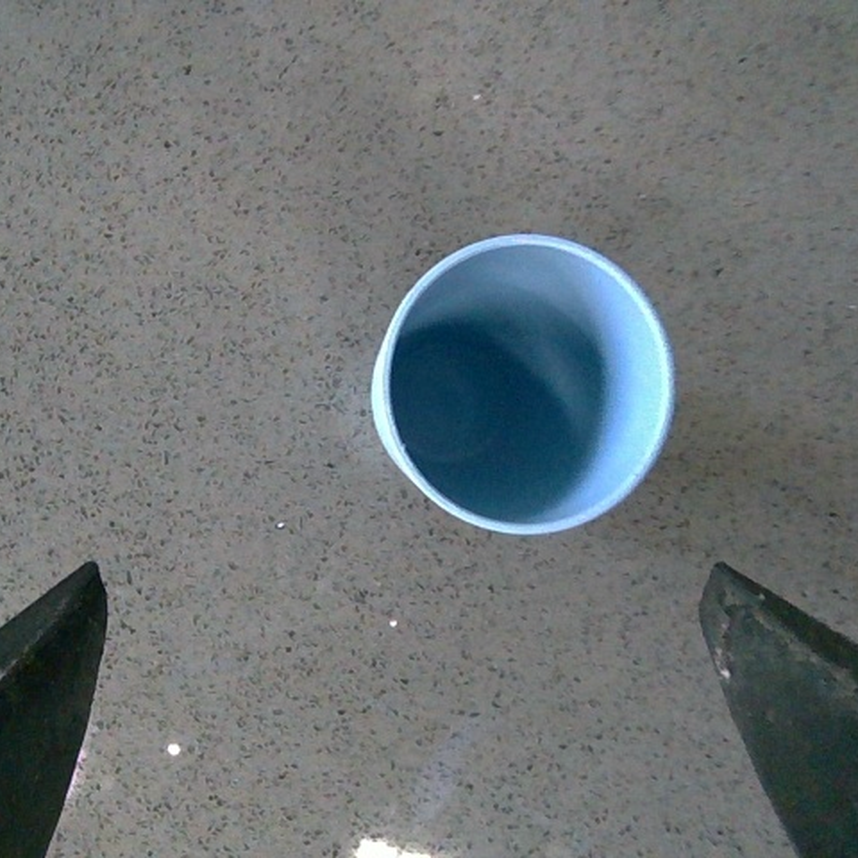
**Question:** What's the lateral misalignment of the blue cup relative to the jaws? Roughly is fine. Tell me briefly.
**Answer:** 6 centimeters right, roughly.

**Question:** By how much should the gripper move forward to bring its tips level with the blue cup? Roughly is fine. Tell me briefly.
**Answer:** 17 centimeters or so.

